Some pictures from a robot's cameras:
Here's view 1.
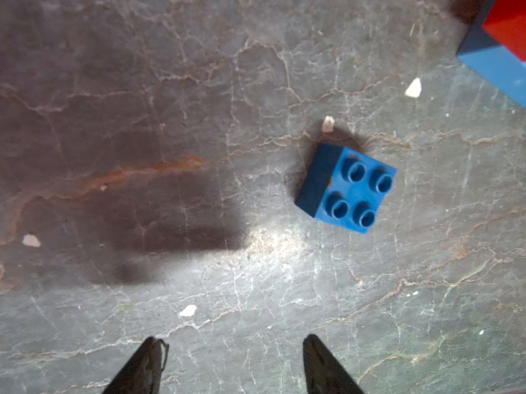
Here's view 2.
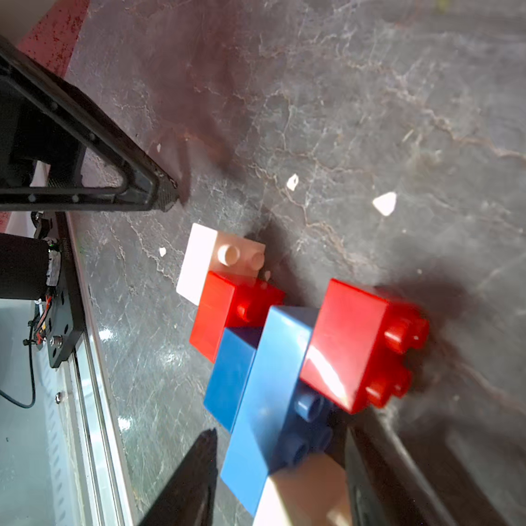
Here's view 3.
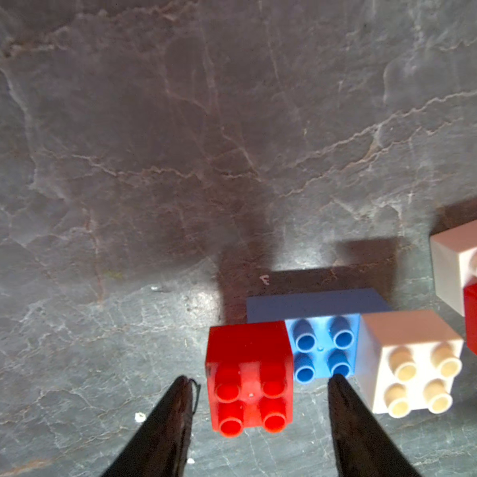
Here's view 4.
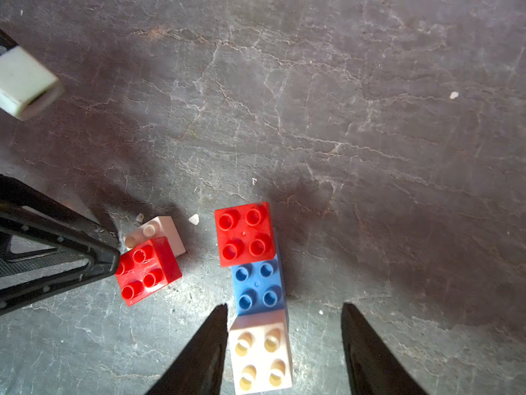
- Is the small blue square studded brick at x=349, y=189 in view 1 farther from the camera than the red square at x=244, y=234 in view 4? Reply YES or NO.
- NO.
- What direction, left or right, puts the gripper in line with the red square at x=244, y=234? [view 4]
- Left.
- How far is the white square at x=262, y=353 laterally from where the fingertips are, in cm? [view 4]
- 1.1 cm to the left.
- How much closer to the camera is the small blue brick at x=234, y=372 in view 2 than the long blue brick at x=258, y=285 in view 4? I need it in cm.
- 2.6 cm.
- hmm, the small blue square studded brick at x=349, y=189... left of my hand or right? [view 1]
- Right.
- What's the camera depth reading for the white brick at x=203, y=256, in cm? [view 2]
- 13.8 cm.
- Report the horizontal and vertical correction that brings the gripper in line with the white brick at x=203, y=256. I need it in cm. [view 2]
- 3.3 cm to the left; 3.3 cm up.
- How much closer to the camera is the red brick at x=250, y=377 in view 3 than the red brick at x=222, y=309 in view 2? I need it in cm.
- 3.4 cm.
